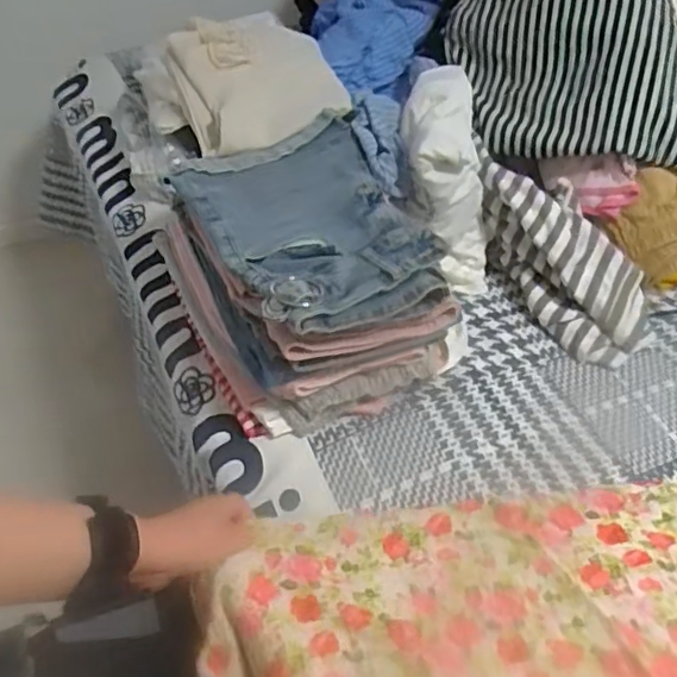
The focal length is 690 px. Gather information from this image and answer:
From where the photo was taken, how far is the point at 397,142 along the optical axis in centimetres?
82.8

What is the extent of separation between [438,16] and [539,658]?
0.849 m

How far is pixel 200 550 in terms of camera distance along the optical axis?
51.2 cm

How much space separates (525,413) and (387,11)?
65.5 centimetres

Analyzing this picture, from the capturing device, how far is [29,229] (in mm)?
1486

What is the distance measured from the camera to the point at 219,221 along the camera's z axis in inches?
26.83

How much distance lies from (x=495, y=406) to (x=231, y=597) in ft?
1.074

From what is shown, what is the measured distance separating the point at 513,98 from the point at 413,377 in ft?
1.339

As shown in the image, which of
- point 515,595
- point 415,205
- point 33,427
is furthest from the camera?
point 33,427

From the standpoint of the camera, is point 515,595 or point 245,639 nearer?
point 245,639

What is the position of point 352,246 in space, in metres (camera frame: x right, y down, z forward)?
(0.013, -0.088, 0.659)

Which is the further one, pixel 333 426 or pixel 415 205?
pixel 415 205

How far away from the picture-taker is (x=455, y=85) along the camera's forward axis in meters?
0.843

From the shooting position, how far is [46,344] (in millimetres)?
1694

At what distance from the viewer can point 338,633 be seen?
1.799 feet

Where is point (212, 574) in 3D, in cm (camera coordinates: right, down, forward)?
(-9.6, 17.7, 52.5)

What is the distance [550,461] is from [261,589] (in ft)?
0.999

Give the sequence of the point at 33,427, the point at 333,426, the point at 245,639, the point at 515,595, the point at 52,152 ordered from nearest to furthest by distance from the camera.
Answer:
the point at 245,639
the point at 515,595
the point at 333,426
the point at 52,152
the point at 33,427

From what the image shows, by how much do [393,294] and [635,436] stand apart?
0.297m

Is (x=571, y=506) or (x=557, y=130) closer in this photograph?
(x=571, y=506)

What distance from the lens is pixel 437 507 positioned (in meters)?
0.616

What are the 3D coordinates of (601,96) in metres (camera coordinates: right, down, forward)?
(0.305, -0.282, 0.806)

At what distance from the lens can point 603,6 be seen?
2.694 feet
